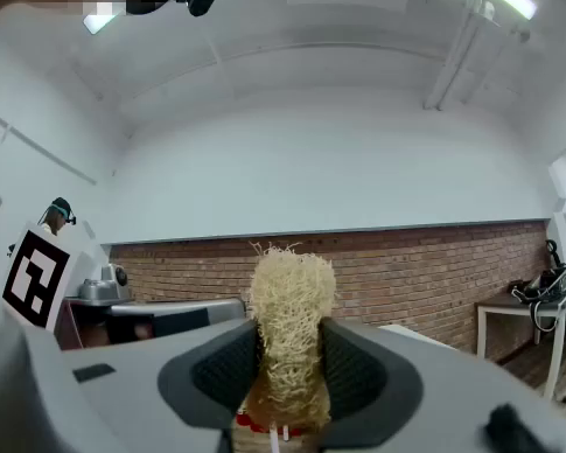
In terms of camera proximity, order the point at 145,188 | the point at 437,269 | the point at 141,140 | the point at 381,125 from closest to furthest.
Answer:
the point at 437,269 < the point at 381,125 < the point at 145,188 < the point at 141,140

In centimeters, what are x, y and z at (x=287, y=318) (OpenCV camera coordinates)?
(0.2, 5.3, 9.4)

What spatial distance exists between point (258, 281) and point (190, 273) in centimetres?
154.2

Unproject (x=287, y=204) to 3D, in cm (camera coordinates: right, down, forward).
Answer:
(3.4, -16.0, 129.1)

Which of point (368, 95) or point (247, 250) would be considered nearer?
point (247, 250)

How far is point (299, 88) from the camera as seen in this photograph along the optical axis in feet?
5.632

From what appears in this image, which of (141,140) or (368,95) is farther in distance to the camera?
(141,140)

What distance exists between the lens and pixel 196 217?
4.500ft

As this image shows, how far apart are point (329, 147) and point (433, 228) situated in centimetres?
112.0

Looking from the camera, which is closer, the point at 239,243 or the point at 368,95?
the point at 239,243

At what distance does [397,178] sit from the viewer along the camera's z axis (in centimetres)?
124.5

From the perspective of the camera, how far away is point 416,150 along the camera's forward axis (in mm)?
1303

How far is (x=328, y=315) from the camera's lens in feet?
0.329

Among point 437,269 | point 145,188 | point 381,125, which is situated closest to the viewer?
point 437,269

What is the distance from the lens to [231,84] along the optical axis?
5.532 feet

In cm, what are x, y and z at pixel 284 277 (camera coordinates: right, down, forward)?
(0.1, 3.0, 10.3)

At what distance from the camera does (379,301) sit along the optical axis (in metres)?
1.116

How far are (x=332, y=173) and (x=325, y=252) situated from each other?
62.0cm

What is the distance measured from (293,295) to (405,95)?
257.8 centimetres

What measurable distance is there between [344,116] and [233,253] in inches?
64.32

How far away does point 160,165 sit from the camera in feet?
5.355

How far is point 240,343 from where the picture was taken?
84 millimetres

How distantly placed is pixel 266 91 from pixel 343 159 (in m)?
1.284
